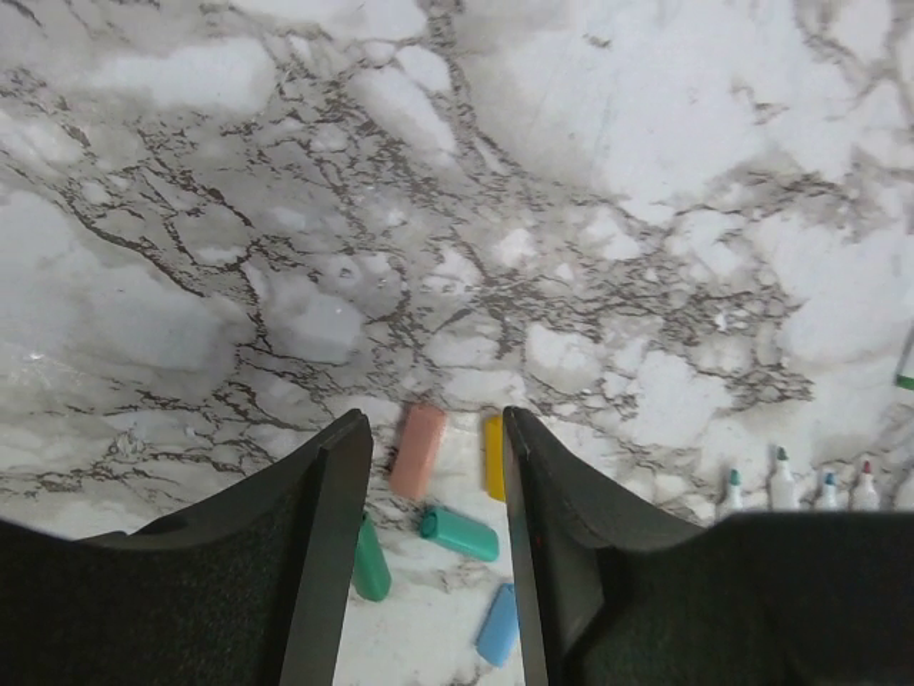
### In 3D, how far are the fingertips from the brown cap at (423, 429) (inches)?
Approximately 1.4 inches.

